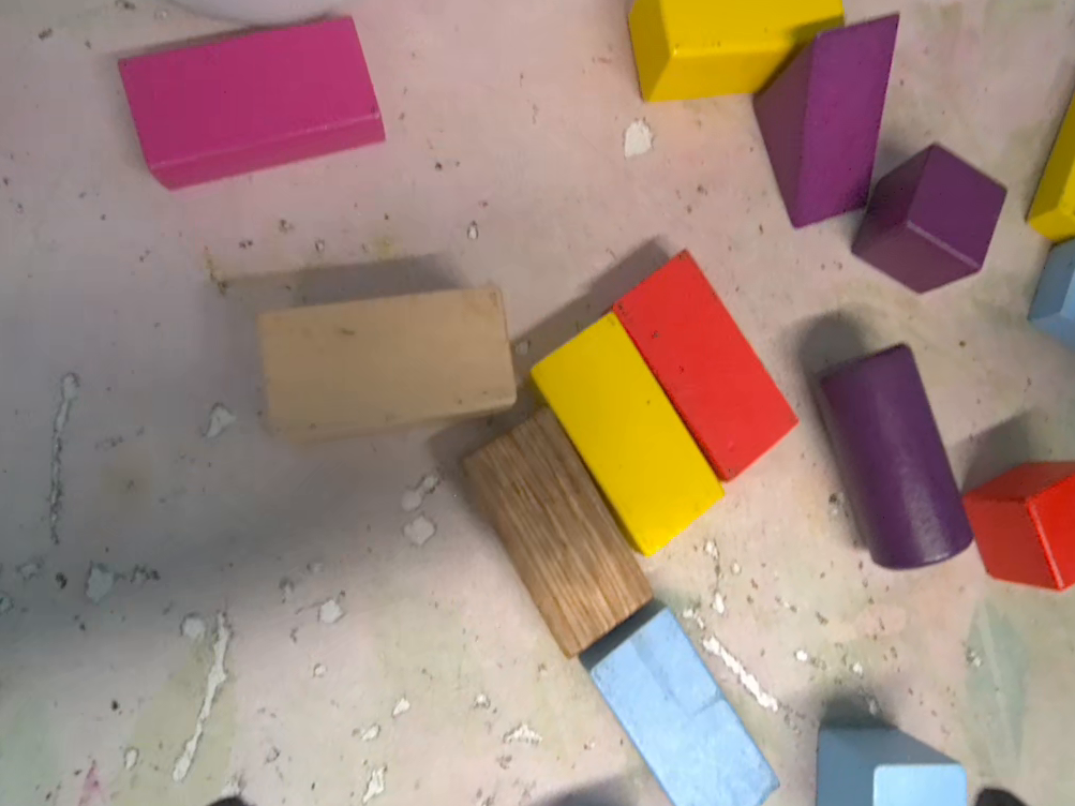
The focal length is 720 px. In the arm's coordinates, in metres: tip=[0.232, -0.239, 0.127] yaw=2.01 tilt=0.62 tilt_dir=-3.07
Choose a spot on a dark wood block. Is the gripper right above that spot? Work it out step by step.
Dark wood block: at (556, 534)
Where the gripper would land: (511, 627)
Offset right in the image ≈ 0.011 m
Offset up in the image ≈ 0.025 m
Image right, in the arm's axes = (cos(yaw), sin(yaw)) = (cos(2.01), sin(2.01)) = (-0.425, 0.905)
Image up, in the arm's axes = (-sin(yaw), cos(yaw)) = (-0.905, -0.425)
Move = offset right × image right + offset up × image up = 0.011 × (-0.425, 0.905) + 0.025 × (-0.905, -0.425) = (-0.027, -0.001) m
New position = tip + move = (0.232, -0.239) + (-0.027, -0.001) = (0.205, -0.240) m
Distance to move = √((-0.027)² + (-0.001)²) = 0.027 m
Lined up (within 0.02 m)? 0.027 ≥ 0.02, so no
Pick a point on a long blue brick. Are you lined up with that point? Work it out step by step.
Long blue brick: at (682, 727)
Where the gripper would land: (511, 627)
Offset right in the image ≈ 0.046 m
Offset up in the image ≈ -0.025 m
Image right, in the arm's axes = (cos(yaw), sin(yaw)) = (cos(2.01), sin(2.01)) = (-0.425, 0.905)
Image up, in the arm's axes = (-sin(yaw), cos(yaw)) = (-0.905, -0.425)
Move = offset right × image right + offset up × image up = 0.046 × (-0.425, 0.905) + (-0.025) × (-0.905, -0.425) = (0.003, 0.052) m
New position = tip + move = (0.232, -0.239) + (0.003, 0.052) = (0.235, -0.187) m
Distance to move = √(0.003² + 0.052²) = 0.052 m
Lined up (within 0.02 m)? 0.052 ≥ 0.02, so no
